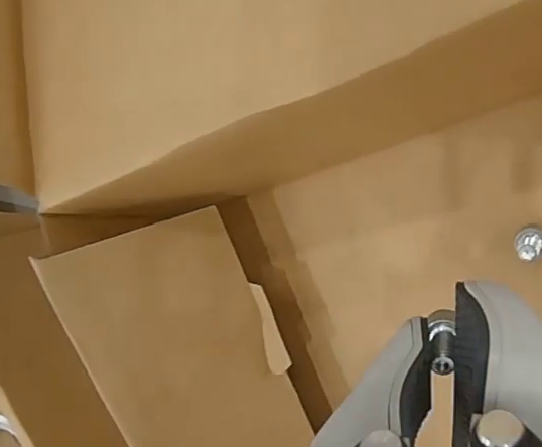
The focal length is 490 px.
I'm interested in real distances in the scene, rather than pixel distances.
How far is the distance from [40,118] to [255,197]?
0.254 feet

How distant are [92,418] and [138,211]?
0.113 meters

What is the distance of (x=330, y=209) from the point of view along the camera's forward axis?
20.1cm

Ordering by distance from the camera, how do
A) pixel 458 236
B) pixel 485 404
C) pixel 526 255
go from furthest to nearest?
pixel 458 236
pixel 526 255
pixel 485 404

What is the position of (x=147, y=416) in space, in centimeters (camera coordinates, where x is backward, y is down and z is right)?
(-18.6, 7.0, -4.5)

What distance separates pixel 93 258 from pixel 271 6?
10.5 centimetres

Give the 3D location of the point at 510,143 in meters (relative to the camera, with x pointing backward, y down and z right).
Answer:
(-0.160, -0.030, 0.082)

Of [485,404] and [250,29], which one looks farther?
[250,29]

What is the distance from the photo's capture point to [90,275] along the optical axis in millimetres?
188

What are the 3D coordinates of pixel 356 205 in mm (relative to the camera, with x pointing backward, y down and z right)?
(-195, -8, 34)

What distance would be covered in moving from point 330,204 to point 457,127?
5.8 cm

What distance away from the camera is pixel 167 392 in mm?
189

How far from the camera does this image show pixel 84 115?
0.172m

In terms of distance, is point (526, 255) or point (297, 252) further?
point (297, 252)

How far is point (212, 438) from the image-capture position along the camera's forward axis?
0.191 m

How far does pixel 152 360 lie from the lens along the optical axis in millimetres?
189

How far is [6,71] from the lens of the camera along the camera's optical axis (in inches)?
7.42

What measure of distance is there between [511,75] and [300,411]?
0.153 meters

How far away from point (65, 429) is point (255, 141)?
170 mm

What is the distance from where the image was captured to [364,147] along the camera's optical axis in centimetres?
18.1

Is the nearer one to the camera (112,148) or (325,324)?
(112,148)

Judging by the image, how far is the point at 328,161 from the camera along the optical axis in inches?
7.53

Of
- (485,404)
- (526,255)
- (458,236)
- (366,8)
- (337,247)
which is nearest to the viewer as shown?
(485,404)
